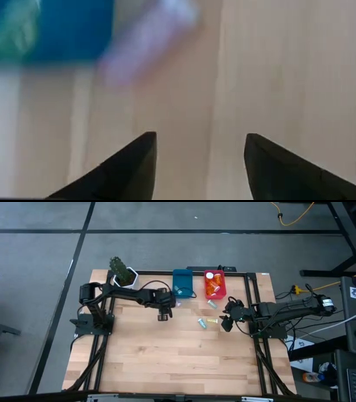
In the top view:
What forward advance puts the fingertips level with the purple vial near x=149, y=29? Tell me briefly. Answer: 5.4 centimeters ahead.
In the wrist-mounted camera's picture, how far above or below the tool's aim does the purple vial near x=149, y=29 appear? Tell me briefly. Answer: Move 3.9 centimeters up.
What's the sideways correction so the jaws line up with the purple vial near x=149, y=29? Tell me briefly. Answer: 2.4 centimeters to the left, more or less.
